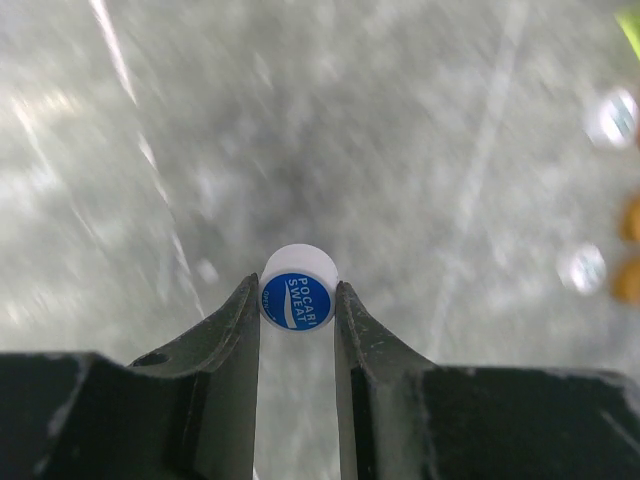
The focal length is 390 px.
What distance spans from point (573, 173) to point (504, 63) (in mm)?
93

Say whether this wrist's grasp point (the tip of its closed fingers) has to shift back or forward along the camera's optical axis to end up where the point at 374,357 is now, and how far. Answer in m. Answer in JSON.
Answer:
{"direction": "back", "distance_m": 0.072}

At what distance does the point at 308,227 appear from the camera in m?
0.188

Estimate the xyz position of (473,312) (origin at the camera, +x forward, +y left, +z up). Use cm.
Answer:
(24.7, -9.8, -4.4)

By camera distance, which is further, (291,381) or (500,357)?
(500,357)

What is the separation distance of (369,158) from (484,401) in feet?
0.552

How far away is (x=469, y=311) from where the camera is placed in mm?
245

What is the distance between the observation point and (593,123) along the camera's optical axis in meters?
0.240

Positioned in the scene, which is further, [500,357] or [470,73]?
[500,357]

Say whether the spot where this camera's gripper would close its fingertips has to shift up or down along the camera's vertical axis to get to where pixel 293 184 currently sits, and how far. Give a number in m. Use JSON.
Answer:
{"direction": "up", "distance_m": 0.044}

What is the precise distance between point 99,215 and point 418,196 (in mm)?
150

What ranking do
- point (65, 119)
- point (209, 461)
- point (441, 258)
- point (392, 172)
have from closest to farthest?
point (209, 461), point (65, 119), point (392, 172), point (441, 258)

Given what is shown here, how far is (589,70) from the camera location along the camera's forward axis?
0.232 metres

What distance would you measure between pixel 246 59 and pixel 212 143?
0.120 ft

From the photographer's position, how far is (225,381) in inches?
2.94

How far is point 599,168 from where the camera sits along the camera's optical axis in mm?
258

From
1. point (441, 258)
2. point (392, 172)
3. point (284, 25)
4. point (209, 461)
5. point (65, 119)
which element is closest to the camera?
point (209, 461)

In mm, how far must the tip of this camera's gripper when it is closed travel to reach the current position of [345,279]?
58

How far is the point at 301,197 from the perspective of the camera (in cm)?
18.3

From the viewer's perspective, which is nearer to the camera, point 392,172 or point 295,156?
point 295,156

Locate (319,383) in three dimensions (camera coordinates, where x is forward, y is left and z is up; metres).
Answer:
(0.214, 0.000, -0.077)

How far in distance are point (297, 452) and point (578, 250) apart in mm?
228

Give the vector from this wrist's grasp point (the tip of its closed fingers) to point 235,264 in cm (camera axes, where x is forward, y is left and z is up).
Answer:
(2.9, 3.2, 0.8)

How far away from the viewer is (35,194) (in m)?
0.142

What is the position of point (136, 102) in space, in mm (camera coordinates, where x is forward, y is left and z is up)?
(147, 69, 53)

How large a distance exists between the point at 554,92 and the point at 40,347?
290 mm

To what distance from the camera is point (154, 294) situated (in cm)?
16.8
